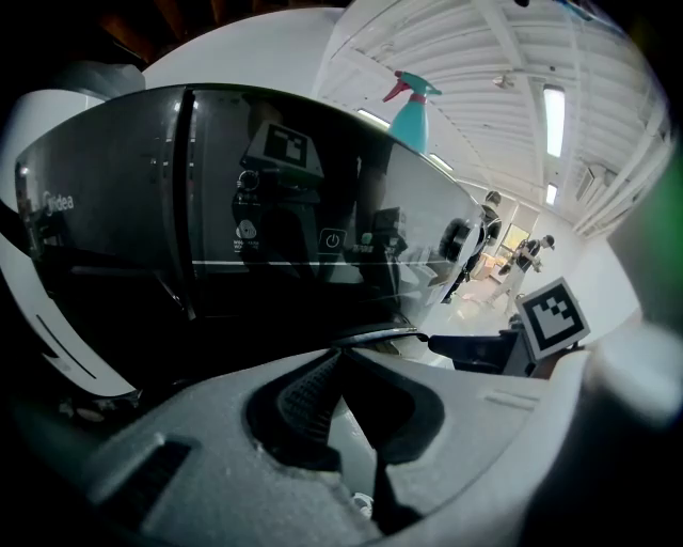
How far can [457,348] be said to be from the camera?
164mm

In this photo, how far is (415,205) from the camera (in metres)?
0.119

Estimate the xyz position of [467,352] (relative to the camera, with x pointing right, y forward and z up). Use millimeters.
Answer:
(149, 149, -97)

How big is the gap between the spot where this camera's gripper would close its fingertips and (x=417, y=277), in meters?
0.117

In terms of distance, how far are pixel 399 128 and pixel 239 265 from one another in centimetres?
28.5

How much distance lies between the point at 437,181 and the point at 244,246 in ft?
0.503

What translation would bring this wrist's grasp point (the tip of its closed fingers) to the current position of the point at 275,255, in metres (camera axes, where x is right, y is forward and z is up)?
(-0.046, -0.019, 0.062)

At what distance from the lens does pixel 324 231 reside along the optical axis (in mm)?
97

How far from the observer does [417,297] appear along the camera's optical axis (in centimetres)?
21.0

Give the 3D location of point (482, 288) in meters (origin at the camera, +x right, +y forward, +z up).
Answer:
(3.251, 2.997, -0.435)

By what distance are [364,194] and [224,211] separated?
7.9 cm

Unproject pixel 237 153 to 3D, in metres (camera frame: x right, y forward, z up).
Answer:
(-0.047, 0.056, 0.053)

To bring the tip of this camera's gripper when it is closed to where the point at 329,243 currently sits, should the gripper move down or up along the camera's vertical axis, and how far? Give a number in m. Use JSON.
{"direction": "up", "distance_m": 0.071}

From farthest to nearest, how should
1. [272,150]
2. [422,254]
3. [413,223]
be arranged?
[422,254] > [413,223] > [272,150]

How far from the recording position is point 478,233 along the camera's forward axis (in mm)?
185

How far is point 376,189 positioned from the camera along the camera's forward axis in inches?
3.82

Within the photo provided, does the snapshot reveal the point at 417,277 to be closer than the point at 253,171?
No

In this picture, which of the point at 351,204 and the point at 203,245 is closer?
the point at 203,245

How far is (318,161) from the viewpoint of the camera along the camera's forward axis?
74 mm

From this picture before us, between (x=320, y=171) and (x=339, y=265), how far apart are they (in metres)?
0.063

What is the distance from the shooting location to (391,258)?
13.7 cm

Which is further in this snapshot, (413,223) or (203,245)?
(413,223)

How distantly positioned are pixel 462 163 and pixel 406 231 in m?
5.544

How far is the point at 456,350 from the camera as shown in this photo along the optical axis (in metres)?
0.164

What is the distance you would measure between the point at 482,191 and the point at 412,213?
6026 millimetres

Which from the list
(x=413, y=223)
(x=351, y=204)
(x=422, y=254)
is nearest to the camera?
(x=351, y=204)

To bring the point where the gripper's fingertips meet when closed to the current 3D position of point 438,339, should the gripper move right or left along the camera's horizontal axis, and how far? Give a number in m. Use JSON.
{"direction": "right", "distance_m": 0.126}
